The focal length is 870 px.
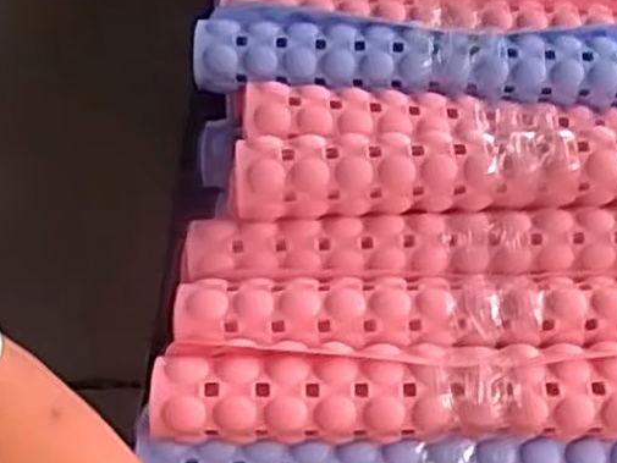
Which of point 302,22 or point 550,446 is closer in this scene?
point 550,446

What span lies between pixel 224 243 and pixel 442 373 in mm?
169

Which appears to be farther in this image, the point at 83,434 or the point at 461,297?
the point at 461,297

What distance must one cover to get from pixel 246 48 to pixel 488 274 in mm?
237

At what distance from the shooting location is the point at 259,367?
49.7 centimetres

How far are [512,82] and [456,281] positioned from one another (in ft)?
0.548

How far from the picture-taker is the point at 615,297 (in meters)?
0.530

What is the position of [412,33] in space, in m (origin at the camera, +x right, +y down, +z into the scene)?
(0.075, -0.143, 0.623)

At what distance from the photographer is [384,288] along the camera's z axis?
0.542 metres

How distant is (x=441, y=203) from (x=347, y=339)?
0.115 m

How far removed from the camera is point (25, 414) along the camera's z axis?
37.6 cm

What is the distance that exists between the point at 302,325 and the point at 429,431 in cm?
9.8

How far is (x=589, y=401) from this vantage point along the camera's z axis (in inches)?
19.29

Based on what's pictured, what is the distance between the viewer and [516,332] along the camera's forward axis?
20.71 inches

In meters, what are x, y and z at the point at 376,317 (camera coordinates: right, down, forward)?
(0.042, 0.052, 0.527)

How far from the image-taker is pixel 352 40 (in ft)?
2.044

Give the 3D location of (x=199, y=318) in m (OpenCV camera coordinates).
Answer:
(-0.065, 0.052, 0.532)

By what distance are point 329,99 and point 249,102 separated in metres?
0.054

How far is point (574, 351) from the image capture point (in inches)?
19.99

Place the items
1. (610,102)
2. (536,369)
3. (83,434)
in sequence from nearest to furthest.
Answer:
(83,434) < (536,369) < (610,102)

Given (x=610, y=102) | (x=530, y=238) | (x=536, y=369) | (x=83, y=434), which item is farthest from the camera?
(x=610, y=102)

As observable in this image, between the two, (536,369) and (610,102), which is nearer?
(536,369)

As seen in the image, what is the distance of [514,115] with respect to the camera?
60.8 cm
